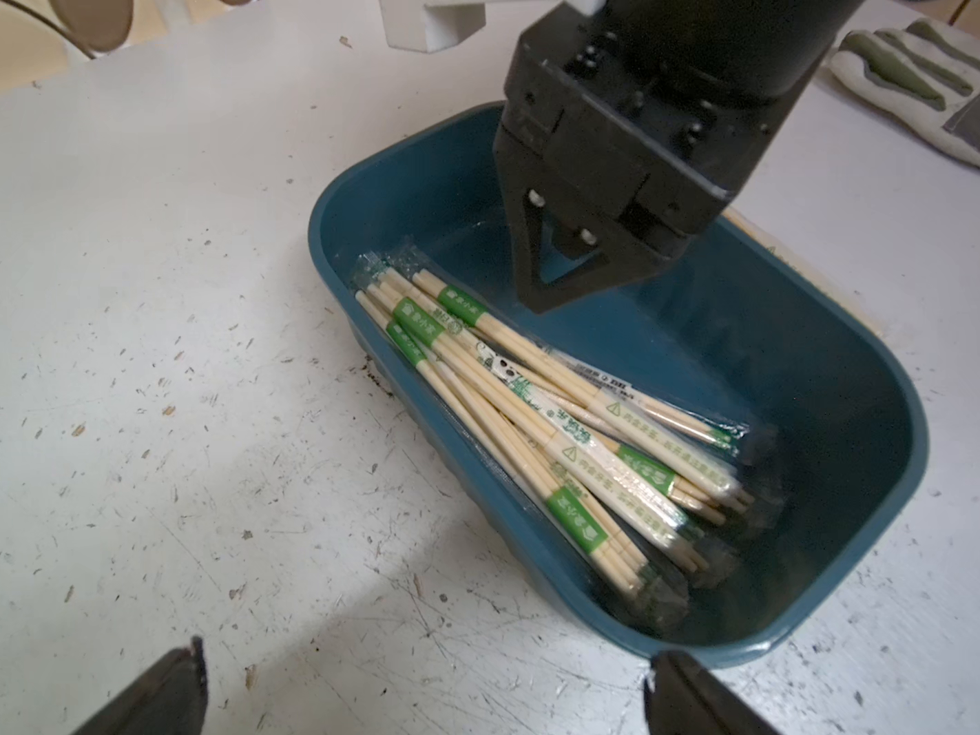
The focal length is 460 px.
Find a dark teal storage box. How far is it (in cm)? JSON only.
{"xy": [744, 346], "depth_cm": 23.0}
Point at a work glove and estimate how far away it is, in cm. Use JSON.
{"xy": [933, 93], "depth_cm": 34.3}
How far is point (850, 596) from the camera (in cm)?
20.2
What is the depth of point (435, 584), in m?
0.204
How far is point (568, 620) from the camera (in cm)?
19.8
